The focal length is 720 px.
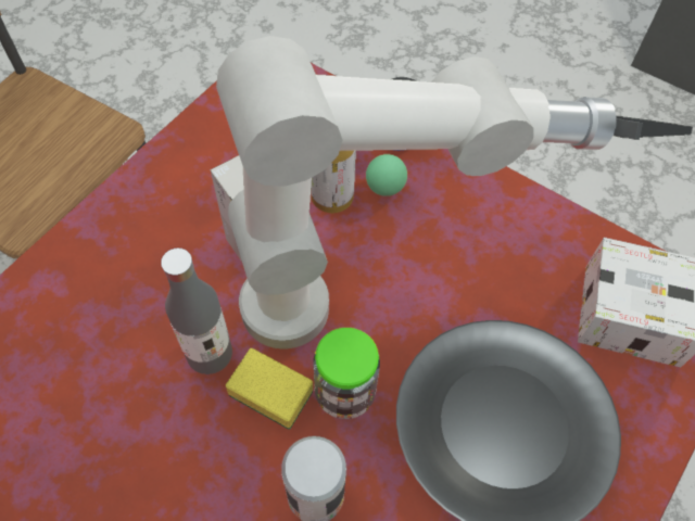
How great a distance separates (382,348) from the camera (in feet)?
3.059

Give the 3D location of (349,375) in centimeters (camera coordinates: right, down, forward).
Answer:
(0.2, 12.6, 79.4)

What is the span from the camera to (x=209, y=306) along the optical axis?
78.9 cm

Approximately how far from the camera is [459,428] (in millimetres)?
877

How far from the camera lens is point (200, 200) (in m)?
1.047

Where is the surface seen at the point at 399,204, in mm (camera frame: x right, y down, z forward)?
(75, -81, 1050)

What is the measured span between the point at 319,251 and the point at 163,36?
2018 mm

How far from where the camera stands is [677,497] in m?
1.745

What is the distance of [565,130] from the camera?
32.40 inches

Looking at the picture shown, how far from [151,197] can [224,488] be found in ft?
1.452

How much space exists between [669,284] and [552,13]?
196.6 centimetres

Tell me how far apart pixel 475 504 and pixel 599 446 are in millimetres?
167

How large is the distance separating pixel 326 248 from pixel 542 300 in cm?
30.1

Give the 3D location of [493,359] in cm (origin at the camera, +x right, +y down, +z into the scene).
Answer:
(18.5, 12.6, 92.1)

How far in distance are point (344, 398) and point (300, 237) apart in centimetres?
19.7

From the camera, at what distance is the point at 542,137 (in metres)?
0.808

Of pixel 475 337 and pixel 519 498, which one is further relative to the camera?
pixel 475 337

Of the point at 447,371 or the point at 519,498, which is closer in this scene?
the point at 519,498

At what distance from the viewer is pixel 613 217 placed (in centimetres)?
215.8

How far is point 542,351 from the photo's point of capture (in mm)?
921
